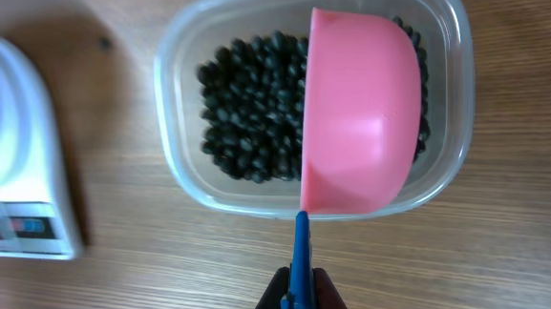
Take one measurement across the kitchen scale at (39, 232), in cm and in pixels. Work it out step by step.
True span ≈ 17.6 cm
Opposite edges: (41, 78), (41, 257)
Apparent span = 257 − 78 = 179 px
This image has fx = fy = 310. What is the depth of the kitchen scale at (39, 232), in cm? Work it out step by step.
Depth = focal length × true span / apparent span = 310 × 17.6 / 179 = 30.5 cm
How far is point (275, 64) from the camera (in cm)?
18.7
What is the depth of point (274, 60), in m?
0.187
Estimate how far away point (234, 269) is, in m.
0.267
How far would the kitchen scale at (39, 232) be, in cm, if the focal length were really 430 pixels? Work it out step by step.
Depth = focal length × true span / apparent span = 430 × 17.6 / 179 = 42.3 cm
